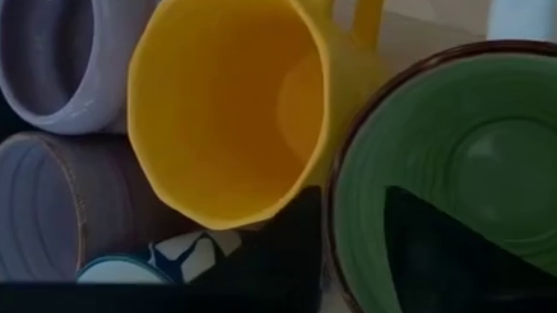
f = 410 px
As seen in the photo, which lies farther from the camera: the orange mug at (237, 94) or point (291, 238)?
The orange mug at (237, 94)
depth of the green mug at (530, 177)
I need it in m.
Around 0.125 m
Estimate the real-world distance between the green mug at (530, 177) and the orange mug at (237, 94). I need it in m.
Around 0.133 m
Give me the depth of point (314, 75). I need it in m.
Around 0.221 m
So which is further, point (194, 0) or point (398, 274)?
Point (194, 0)
Which of point (121, 110) and point (286, 210) is the camera farther from?
Point (121, 110)
